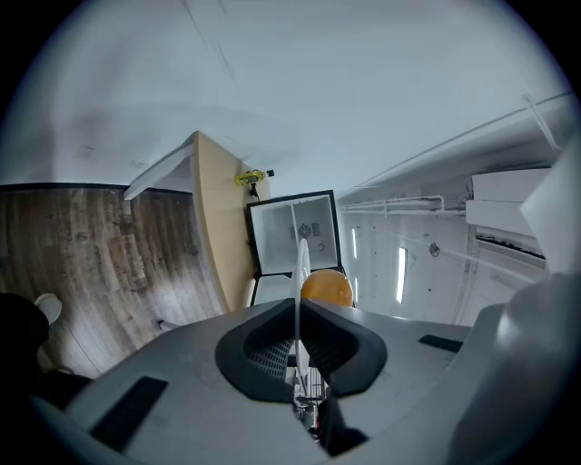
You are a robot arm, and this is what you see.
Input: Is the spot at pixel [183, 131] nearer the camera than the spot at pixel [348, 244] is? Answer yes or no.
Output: Yes
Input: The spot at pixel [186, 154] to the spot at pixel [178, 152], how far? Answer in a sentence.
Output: The spot at pixel [186, 154] and the spot at pixel [178, 152] sit about 2.8 inches from each other.
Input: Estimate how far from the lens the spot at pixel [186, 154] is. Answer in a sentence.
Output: The distance between the lens and the spot at pixel [186, 154] is 17.1 inches.
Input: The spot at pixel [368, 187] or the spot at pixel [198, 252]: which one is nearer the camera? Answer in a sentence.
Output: The spot at pixel [368, 187] and the spot at pixel [198, 252] differ in depth, and the closer of them is the spot at pixel [198, 252].
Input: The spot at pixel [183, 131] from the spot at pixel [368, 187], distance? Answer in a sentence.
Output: The segment joining the spot at pixel [183, 131] and the spot at pixel [368, 187] has a length of 121.8 inches.
